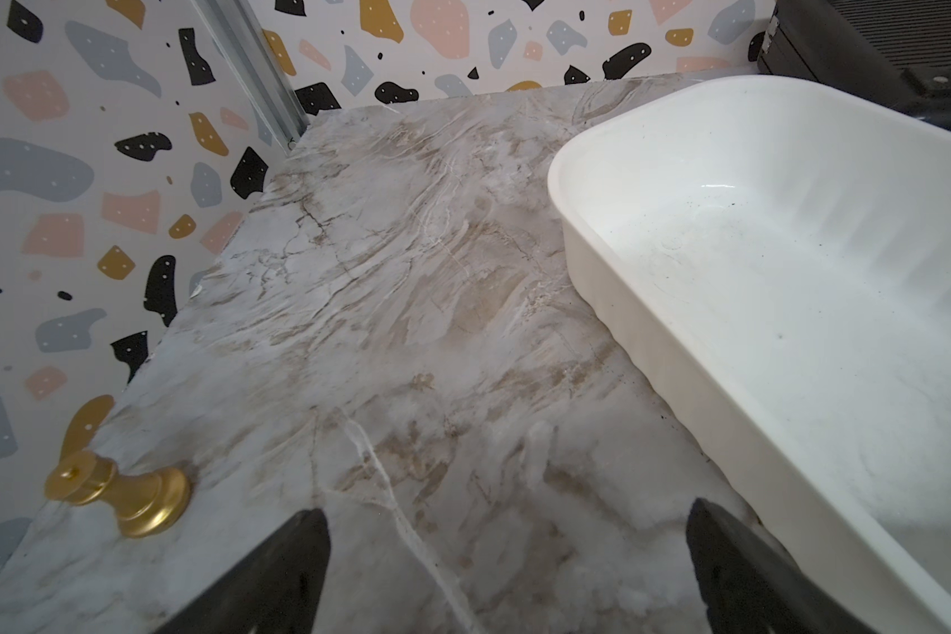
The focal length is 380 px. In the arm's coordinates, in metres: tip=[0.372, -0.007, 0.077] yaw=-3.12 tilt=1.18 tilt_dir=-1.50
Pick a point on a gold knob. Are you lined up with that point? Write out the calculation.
Gold knob: pixel (124, 500)
Going straight down, the gripper lands at: (530, 565)
Error right in the image: about -0.167 m
Error up in the image: about 0.022 m
Image right, in the arm's axes = (cos(yaw), sin(yaw)) = (cos(-3.12), sin(-3.12)) = (-1.000, -0.022)
Image up, in the arm's axes = (-sin(yaw), cos(yaw)) = (0.022, -1.000)
Move = error right * image right + error up * image up = -0.167 * (-1.000, -0.022) + 0.022 * (0.022, -1.000) = (0.167, -0.018) m
Target = tip + move = (0.372, -0.007) + (0.167, -0.018) = (0.539, -0.025) m
Distance to move = sqrt(0.167^2 + (-0.018)^2) = 0.168 m
Lined up (within 0.02 m)? 0.168 >= 0.02, so no
